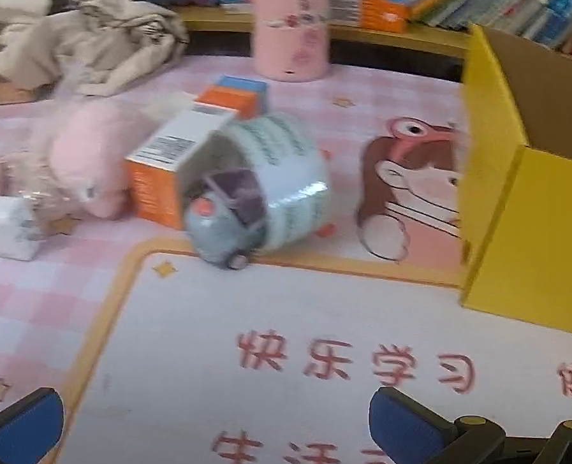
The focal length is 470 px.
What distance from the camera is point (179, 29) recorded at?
1.801 ft

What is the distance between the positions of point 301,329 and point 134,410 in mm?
105

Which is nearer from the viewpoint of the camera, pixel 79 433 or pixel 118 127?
pixel 79 433

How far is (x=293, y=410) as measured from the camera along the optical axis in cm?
23.4

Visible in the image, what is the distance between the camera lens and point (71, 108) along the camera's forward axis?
305 mm

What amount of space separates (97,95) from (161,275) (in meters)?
0.305

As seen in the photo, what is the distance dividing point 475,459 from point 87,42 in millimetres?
551

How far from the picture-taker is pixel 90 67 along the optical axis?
501 mm

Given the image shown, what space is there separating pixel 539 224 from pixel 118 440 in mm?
249

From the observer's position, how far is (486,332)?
27.5cm

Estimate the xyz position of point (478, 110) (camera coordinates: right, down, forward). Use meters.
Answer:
(0.145, -0.092, 0.328)

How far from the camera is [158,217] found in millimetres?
331

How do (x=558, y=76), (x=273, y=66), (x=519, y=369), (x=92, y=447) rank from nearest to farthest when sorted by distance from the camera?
(x=92, y=447) → (x=519, y=369) → (x=558, y=76) → (x=273, y=66)

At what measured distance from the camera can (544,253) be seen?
24.3 centimetres

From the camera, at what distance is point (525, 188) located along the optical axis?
0.731 ft

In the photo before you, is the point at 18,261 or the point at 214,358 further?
the point at 18,261

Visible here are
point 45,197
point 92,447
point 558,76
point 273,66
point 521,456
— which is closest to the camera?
point 521,456

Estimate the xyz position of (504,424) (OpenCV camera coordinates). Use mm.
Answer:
(124, 101, 229)

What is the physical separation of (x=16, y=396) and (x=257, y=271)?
168mm

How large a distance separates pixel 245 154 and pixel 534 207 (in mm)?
161

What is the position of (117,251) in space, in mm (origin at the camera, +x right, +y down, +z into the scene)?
(-116, 12, 315)

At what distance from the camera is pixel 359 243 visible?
0.328 meters

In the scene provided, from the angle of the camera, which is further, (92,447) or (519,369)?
(519,369)
